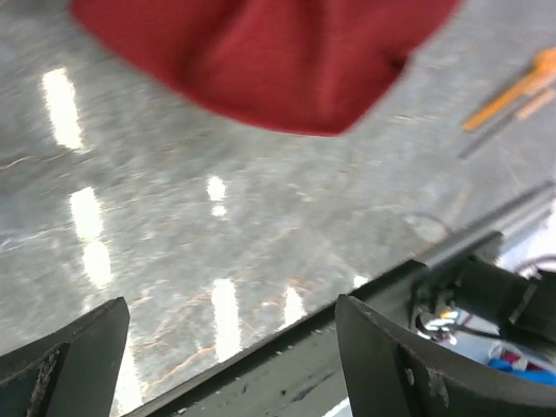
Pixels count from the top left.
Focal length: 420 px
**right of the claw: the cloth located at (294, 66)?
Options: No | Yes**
Yes

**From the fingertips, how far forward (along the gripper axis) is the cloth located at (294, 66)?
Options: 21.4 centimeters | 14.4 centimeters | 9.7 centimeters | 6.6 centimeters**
14.4 centimeters

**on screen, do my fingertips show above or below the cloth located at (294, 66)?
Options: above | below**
below

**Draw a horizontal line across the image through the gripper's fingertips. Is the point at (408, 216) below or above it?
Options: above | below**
above

